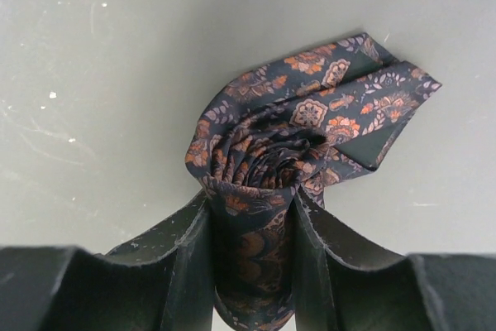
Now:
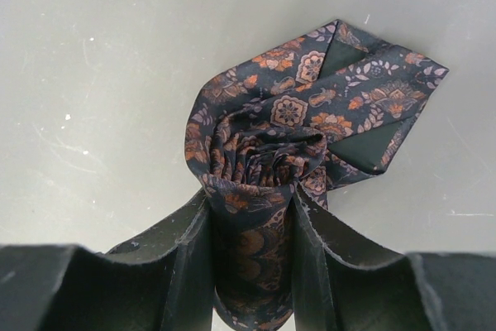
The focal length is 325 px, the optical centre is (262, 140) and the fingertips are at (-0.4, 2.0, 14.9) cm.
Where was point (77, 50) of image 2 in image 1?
[81, 14]
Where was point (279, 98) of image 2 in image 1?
[303, 100]
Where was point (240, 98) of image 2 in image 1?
[266, 98]
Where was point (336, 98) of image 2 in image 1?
[353, 103]
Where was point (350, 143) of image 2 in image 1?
[355, 144]
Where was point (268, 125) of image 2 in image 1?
[286, 125]
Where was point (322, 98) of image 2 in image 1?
[341, 103]
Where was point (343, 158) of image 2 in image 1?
[350, 157]
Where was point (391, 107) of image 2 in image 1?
[391, 113]
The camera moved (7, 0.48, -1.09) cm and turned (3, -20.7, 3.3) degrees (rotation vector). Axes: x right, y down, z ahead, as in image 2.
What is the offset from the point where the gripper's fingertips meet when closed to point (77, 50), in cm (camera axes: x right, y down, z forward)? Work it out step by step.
Match in image 1: (81, 14)
Lens distortion: small
With the camera's turn undone = (81, 14) rotated by (-3, 20.7, -3.3) degrees = (210, 53)
Shift in x = 210 - 77 = 133 px
Pixels from centre = 210 - 262 = -52 px
Depth = (focal length * move right - pixels from centre * move ahead) / shift = (325 * 7 - (-52) * (-1.09)) / 133 = (2275 - 56.68) / 133 = 2218.32 / 133 = 16.7 cm
Right of the camera: about -9.7 cm
Down from the camera: about -4.7 cm
Offset = (right, down, depth) - fingertips = (-9.7, -4.7, 16.7) - (-0.4, 2.0, 14.9) = (-9.3, -6.7, 1.8) cm
Would closing now pinch that exact spot? no
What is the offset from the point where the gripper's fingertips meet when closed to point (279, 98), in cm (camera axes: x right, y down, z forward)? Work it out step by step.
Match in image 1: (303, 100)
Lens distortion: small
With the camera's turn undone = (303, 100) rotated by (-3, 20.7, -3.3) degrees = (431, 107)
Shift in x = 431 - 279 = 152 px
Pixels from centre = 431 - 262 = 169 px
Depth = (focal length * move right - pixels from centre * move ahead) / shift = (325 * 7 - 169 * (-1.09)) / 152 = (2275 - (-184.21)) / 152 = 2459.21 / 152 = 16.2 cm
Right of the camera = (x - centre x) * depth / focal length = (279 - 262) * 16.2 / 325 = 0.8 cm
Down from the camera = (y - centre y) * depth / focal length = (98 - 140) * 16.2 / 325 = -2.1 cm
Offset = (right, down, depth) - fingertips = (0.8, -2.1, 16.2) - (-0.4, 2.0, 14.9) = (1.2, -4.1, 1.3) cm
Would closing now pinch that exact spot? no
